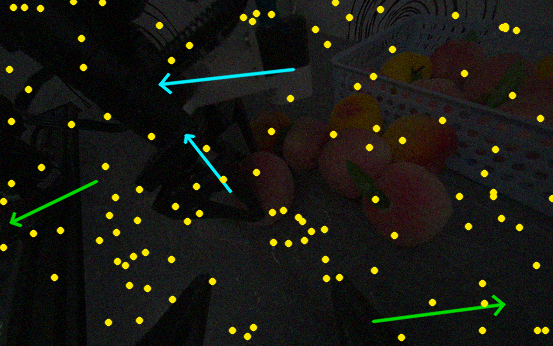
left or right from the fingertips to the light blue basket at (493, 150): right
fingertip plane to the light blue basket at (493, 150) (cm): 12.3
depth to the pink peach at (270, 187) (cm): 18.4
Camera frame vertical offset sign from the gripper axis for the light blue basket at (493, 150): up
